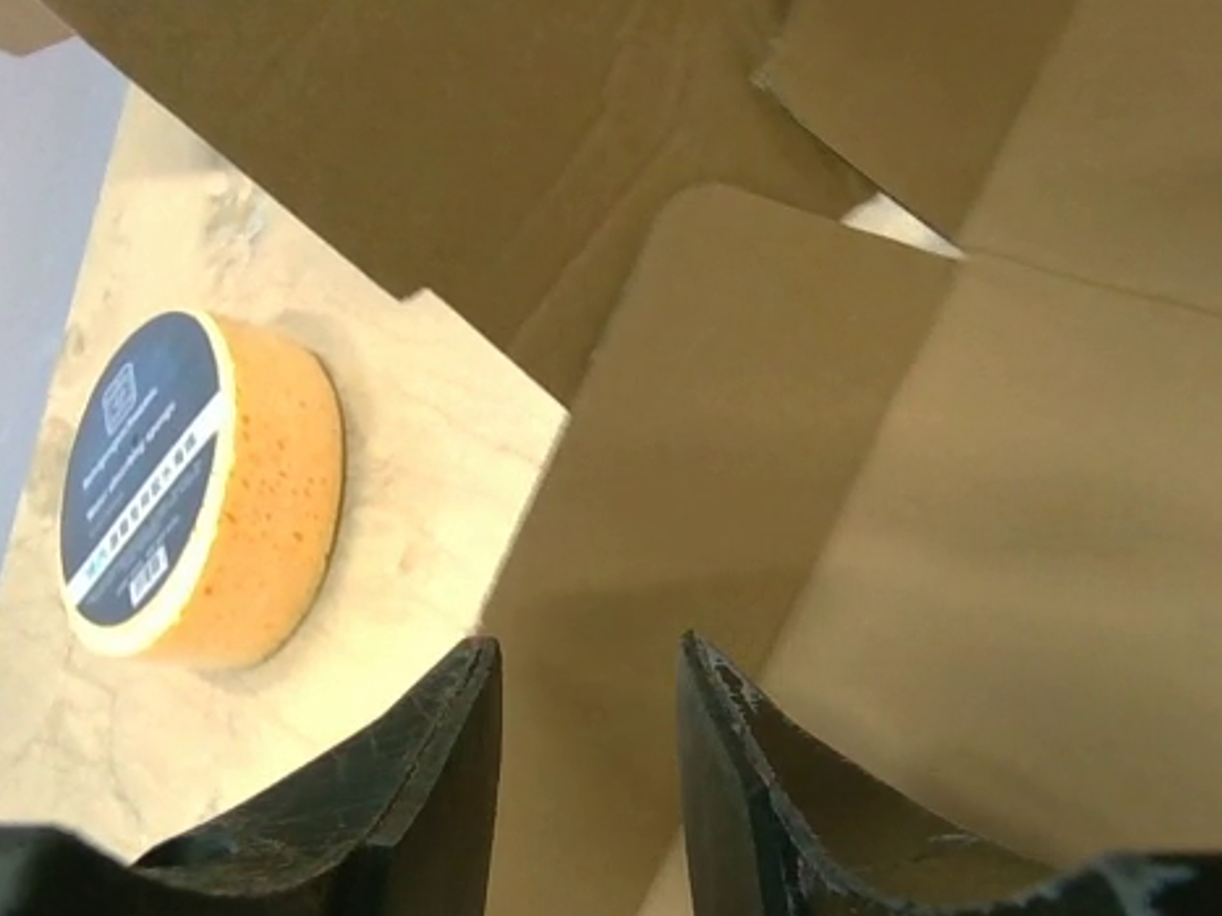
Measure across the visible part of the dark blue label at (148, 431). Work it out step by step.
Physical size ≈ 9.4 cm
Edges: (100, 624), (178, 312)
Apparent size = √((178 - 100)² + (624 - 312)²) = 322 px
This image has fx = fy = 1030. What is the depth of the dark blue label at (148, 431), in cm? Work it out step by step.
Depth = focal length × physical size / apparent size = 1030 × 9.4 / 322 = 30.1 cm
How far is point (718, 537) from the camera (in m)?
0.176
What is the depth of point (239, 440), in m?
0.269
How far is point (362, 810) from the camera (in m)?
0.084
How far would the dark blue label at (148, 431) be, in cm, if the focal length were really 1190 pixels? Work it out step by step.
Depth = focal length × physical size / apparent size = 1190 × 9.4 / 322 = 34.7 cm
